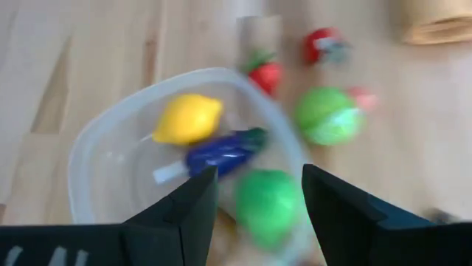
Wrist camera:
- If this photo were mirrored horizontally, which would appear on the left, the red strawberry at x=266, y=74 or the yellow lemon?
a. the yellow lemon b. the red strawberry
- b
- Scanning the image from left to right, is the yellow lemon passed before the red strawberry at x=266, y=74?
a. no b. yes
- b
